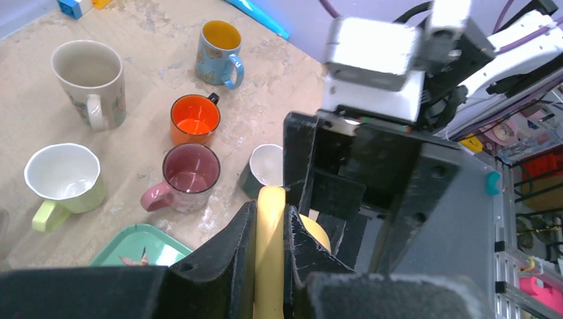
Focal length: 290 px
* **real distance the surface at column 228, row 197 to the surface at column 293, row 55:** 46 cm
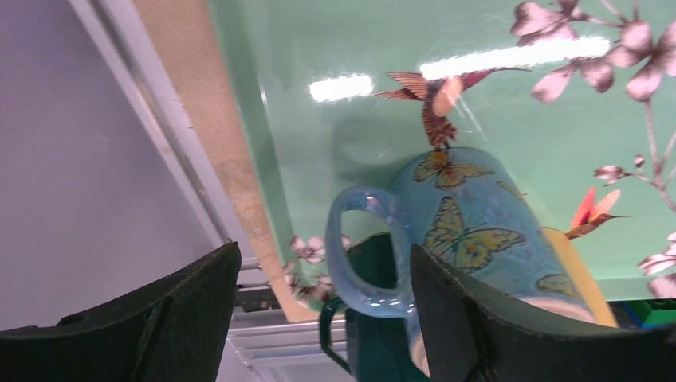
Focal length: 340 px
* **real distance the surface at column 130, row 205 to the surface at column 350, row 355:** 18 cm
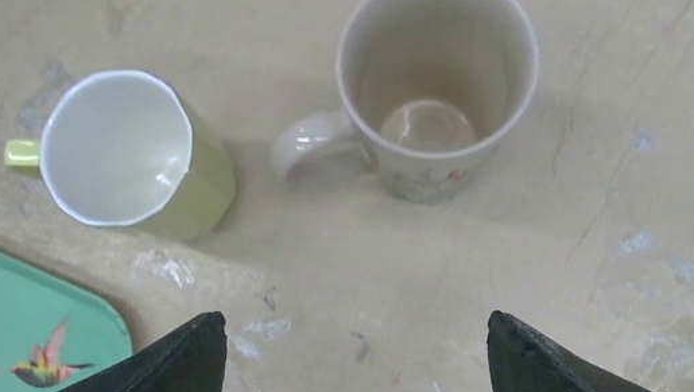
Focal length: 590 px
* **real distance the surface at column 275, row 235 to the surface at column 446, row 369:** 15 cm
